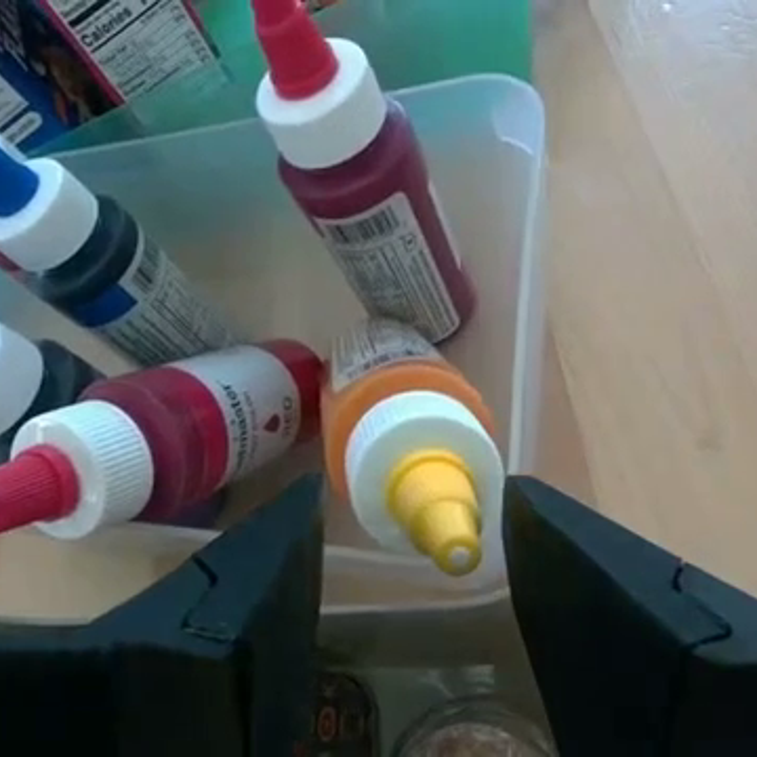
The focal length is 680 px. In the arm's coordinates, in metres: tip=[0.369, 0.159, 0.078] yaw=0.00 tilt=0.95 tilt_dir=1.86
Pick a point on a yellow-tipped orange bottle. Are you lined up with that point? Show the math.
Yellow-tipped orange bottle: at (411, 455)
Where the gripper would land if lowered straight down: (411, 504)
Offset right in the picture: about 0.001 m
Offset up in the picture: about 0.009 m
Picture right, in the arm's axes = (cos(yaw), sin(yaw)) = (cos(0.00), sin(0.00)) = (1.000, 0.000)
Picture up, in the arm's axes = (-sin(yaw), cos(yaw)) = (0.000, 1.000)
Move = offset right * picture right + offset up * picture up = 0.001 * (1.000, 0.000) + 0.009 * (0.000, 1.000) = (0.001, 0.009) m
Goal = tip + move = (0.369, 0.159) + (0.001, 0.009) = (0.370, 0.168) m
Distance to move = sqrt(0.001^2 + 0.009^2) = 0.009 m
Lined up (within 0.02 m)? 0.009 < 0.02, so yes
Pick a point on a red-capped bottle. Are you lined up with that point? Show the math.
Red-capped bottle: at (144, 440)
Where the gripper would land if lowered straight down: (411, 504)
Offset right in the picture: about -0.059 m
Offset up in the picture: about 0.025 m
Picture right, in the arm's axes = (cos(yaw), sin(yaw)) = (cos(0.00), sin(0.00)) = (1.000, 0.000)
Picture up, in the arm's axes = (-sin(yaw), cos(yaw)) = (0.000, 1.000)
Move = offset right * picture right + offset up * picture up = -0.059 * (1.000, 0.000) + 0.025 * (0.000, 1.000) = (-0.059, 0.025) m
Goal = tip + move = (0.369, 0.159) + (-0.059, 0.025) = (0.310, 0.184) m
Distance to move = sqrt((-0.059)^2 + 0.025^2) = 0.064 m
Lined up (within 0.02 m)? 0.064 >= 0.02, so no
